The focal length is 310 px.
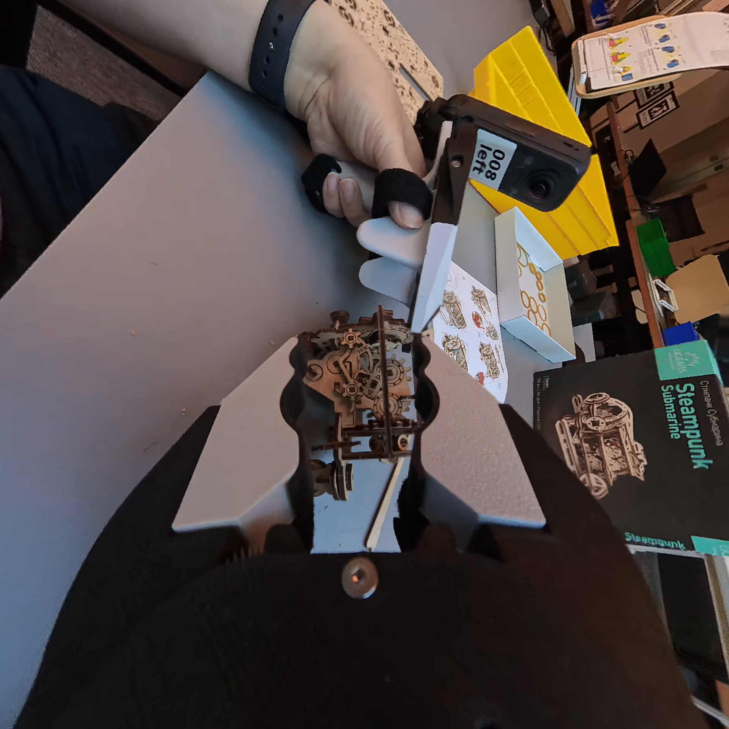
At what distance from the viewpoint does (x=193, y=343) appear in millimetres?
171

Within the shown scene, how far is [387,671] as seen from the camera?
0.041 metres

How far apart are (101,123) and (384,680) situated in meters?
0.415

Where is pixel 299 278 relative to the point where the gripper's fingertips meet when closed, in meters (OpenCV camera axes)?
(-0.046, -0.050, 0.071)

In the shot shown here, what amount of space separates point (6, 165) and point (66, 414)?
0.763 feet

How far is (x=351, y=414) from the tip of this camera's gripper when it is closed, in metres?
0.046

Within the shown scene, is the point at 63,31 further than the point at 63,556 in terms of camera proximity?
Yes

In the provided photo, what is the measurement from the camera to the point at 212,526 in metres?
0.062

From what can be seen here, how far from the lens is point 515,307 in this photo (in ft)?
1.285

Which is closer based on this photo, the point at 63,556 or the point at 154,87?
the point at 63,556

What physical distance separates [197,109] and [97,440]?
0.212 meters

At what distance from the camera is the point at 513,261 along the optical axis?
1.357ft

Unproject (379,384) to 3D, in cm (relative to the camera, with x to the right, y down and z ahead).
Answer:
(0.8, 1.1, 17.0)

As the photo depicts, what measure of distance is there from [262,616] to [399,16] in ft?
2.053

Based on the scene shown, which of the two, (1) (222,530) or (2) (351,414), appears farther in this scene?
(2) (351,414)

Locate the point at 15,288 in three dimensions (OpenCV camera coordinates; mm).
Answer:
(-150, -33, 132)

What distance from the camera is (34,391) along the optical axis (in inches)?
5.07

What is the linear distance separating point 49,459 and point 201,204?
15.5cm

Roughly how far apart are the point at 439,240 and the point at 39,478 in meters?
0.217

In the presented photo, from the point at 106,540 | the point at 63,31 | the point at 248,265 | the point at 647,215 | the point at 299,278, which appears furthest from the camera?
the point at 647,215

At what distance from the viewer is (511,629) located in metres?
0.044

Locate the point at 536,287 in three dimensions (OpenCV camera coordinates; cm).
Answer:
(29.0, -13.0, 51.6)

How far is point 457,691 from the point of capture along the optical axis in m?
0.039

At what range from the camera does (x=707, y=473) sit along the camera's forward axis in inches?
10.50

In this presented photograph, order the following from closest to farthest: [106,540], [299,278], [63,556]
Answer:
1. [106,540]
2. [63,556]
3. [299,278]

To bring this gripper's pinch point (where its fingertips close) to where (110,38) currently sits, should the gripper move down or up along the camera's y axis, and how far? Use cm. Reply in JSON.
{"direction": "up", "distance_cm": 27.9}

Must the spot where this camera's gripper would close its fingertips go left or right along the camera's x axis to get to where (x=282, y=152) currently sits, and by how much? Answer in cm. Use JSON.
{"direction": "left", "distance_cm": 6.2}
